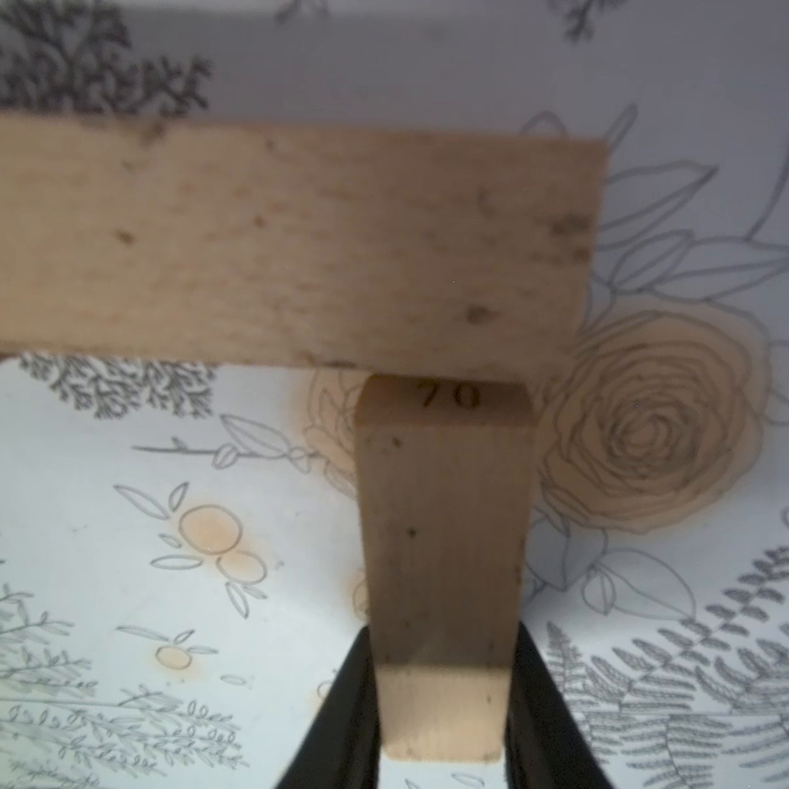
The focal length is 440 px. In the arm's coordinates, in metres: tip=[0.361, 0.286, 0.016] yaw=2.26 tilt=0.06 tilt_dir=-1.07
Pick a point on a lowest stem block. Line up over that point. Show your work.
Lowest stem block: pixel (428, 603)
Spot straight below the gripper: (439, 649)
Gap right in the image ≈ -0.002 m
Gap up in the image ≈ 0.025 m
Image right, in the arm's axes = (cos(yaw), sin(yaw)) = (cos(2.26), sin(2.26)) = (-0.636, 0.772)
Image up, in the arm's axes = (-sin(yaw), cos(yaw)) = (-0.772, -0.636)
Move = gap right × image right + gap up × image up = -0.002 × (-0.636, 0.772) + 0.025 × (-0.772, -0.636) = (-0.018, -0.017) m
New position = tip + move = (0.361, 0.286) + (-0.018, -0.017) = (0.343, 0.269) m
Distance to move = √((-0.018)² + (-0.017)²) = 0.025 m
Already lined up (within 0.02 m)? 0.025 ≥ 0.02, so no
